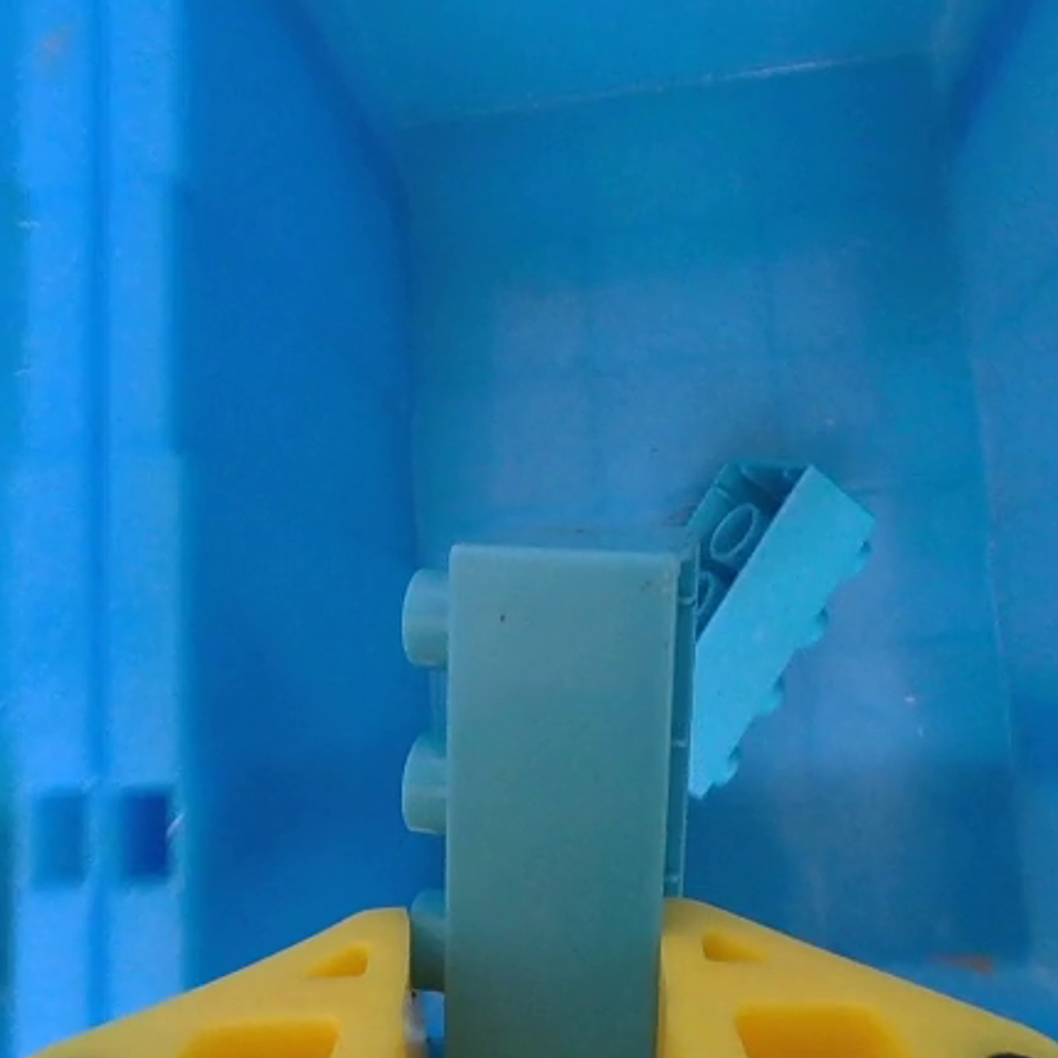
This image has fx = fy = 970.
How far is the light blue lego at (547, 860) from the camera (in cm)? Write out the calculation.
True size: about 1.9 cm
Edge pixels: (446, 859), (676, 862)
Apparent size = sqrt((676 - 446)^2 + (862 - 859)^2) = 230 px
Distance from the camera = focal length * true size / apparent size = 970 * 1.9 / 230 = 8.0 cm
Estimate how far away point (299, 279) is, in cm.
16.3
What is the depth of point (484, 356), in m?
0.22
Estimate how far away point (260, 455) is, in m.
0.14
